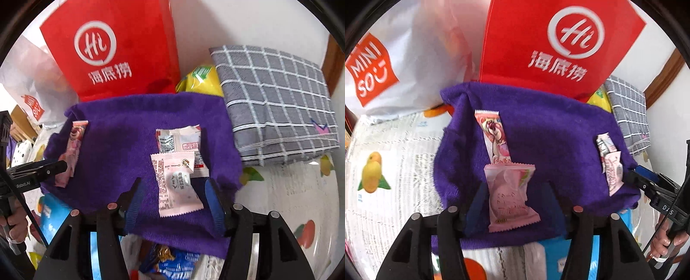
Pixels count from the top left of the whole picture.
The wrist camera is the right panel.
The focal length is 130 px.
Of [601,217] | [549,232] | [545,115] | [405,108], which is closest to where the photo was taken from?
[601,217]

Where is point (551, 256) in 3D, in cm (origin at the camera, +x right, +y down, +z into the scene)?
(3.0, 8.9, 8.1)

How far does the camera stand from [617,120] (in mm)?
244

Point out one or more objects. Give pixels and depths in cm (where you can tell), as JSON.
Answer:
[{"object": "pink bear packet", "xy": [493, 135], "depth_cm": 15.5}, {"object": "pink peach packet", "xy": [511, 197], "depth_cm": 12.4}, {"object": "white plastic bag", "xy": [409, 53]}, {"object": "red paper bag", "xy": [539, 43], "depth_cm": 12.6}, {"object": "purple towel", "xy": [550, 134], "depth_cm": 20.8}]

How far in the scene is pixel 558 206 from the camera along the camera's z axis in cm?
7.8

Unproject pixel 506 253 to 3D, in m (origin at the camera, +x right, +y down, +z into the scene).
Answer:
(-0.010, 0.121, 0.119)

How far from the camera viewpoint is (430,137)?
15.5 centimetres

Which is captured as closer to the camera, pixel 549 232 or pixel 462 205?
pixel 462 205

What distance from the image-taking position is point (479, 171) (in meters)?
0.153

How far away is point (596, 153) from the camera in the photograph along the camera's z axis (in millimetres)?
220

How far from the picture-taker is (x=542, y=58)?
0.150 m

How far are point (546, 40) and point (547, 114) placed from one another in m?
0.129

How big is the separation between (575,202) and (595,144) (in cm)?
13.1

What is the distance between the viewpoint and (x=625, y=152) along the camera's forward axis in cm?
21.6

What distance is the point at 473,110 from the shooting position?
0.174m

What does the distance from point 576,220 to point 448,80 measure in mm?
209

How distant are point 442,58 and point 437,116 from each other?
0.290 ft
